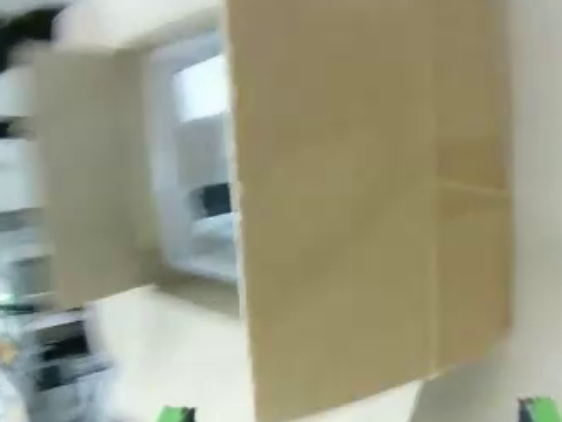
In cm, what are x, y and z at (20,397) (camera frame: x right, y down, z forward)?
(-100.4, 69.9, 207.5)

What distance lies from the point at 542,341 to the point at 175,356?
31.3cm

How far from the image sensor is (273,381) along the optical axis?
0.266 m

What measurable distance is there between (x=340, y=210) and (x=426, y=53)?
11.0 cm

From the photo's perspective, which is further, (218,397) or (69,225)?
(69,225)

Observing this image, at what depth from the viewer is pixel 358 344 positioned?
298 millimetres

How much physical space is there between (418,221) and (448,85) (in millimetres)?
85

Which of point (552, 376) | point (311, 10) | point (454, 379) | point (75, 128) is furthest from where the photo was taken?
point (75, 128)

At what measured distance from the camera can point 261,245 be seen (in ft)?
0.846

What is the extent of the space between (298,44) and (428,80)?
95 mm

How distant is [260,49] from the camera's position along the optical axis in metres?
0.254

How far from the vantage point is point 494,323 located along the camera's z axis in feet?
1.260

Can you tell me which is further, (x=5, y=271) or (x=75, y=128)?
(x=5, y=271)

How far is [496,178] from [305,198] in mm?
170

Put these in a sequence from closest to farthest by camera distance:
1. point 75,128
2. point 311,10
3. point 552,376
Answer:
point 311,10
point 552,376
point 75,128

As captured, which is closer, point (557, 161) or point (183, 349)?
point (557, 161)

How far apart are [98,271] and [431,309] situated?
385 millimetres

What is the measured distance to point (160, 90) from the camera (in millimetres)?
600

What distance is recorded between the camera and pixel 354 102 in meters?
0.290

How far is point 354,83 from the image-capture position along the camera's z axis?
0.289 m

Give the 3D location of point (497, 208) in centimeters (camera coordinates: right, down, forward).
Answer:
(14.3, -0.2, 38.0)

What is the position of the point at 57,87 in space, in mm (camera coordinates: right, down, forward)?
(-228, -126, 575)

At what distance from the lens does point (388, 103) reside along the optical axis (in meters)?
0.305
